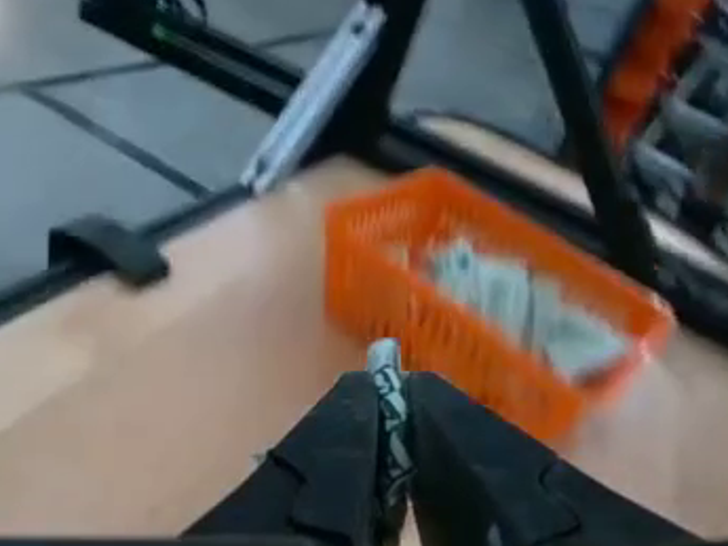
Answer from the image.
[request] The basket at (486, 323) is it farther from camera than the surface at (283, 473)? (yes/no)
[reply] Yes
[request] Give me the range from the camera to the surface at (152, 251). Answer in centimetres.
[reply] 34.1 cm
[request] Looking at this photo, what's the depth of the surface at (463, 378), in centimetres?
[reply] 30.9 cm
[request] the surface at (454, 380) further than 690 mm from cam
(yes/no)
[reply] No
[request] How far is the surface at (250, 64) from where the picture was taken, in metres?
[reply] 0.571 m
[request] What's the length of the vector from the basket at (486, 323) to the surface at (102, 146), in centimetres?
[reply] 205.1 cm
